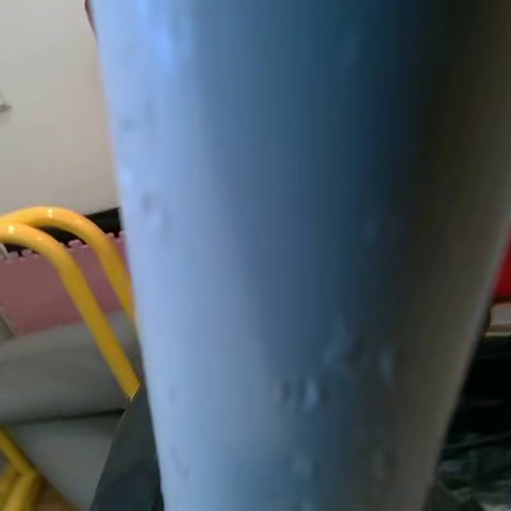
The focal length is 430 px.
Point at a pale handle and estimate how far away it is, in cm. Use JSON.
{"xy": [305, 265], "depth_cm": 5.9}
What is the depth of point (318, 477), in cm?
7.3
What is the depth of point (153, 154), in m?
0.062
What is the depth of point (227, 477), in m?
0.077
